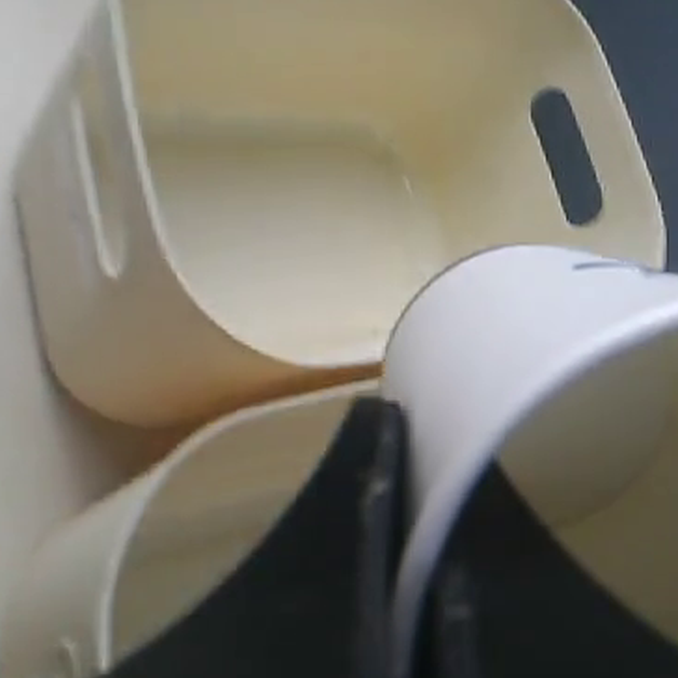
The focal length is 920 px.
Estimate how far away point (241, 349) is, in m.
0.27
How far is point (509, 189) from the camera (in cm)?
46.9
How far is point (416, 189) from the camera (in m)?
0.51
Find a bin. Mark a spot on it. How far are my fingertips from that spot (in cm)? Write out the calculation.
Where the fingertips would meet: at (408, 463), depth ≈ 12.0 cm
Bin: at (300, 116), depth ≈ 48.5 cm
Forward = object depth - fingertip depth = 48.5 - 12.0 = 36.5 cm
Right of the fingertips ≈ -5.9 cm
Down from the fingertips ≈ -8.7 cm
Straight-line distance = √(forward² + right² + down²) = √(36.5² + (-5.9)² + (-8.7)²) = 38.0 cm
